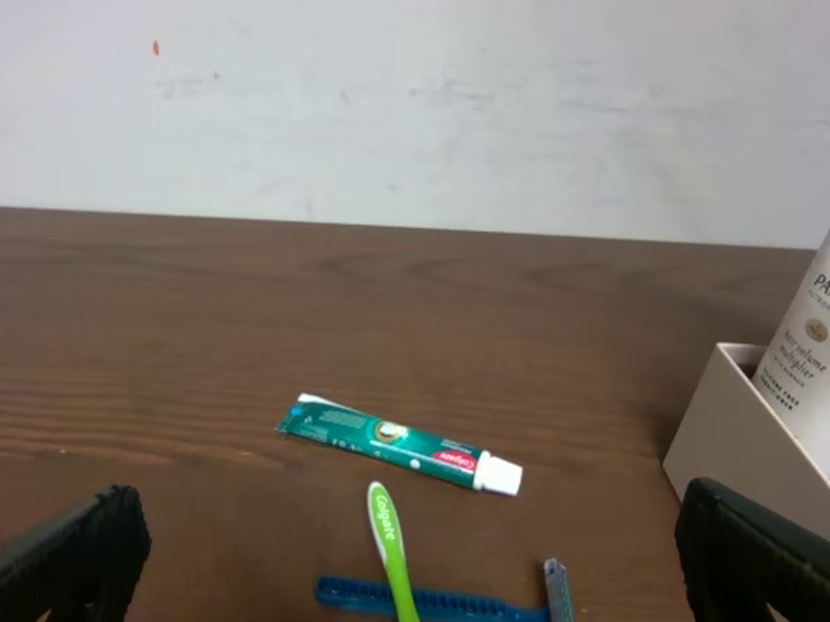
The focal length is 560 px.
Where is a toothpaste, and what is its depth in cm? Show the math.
Position in the image: (322, 422)
Edge pixels: (291, 412), (519, 480)
Apparent size = √((519 - 291)² + (480 - 412)²) = 238 px
Physical size ≈ 14.0 cm
Distance from the camera = focal length · physical size / apparent size = 560 · 14.0 / 238 = 32.9 cm
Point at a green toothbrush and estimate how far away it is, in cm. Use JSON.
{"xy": [381, 507], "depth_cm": 27.8}
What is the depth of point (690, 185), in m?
0.60
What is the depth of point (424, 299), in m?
0.49
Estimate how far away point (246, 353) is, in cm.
40.4
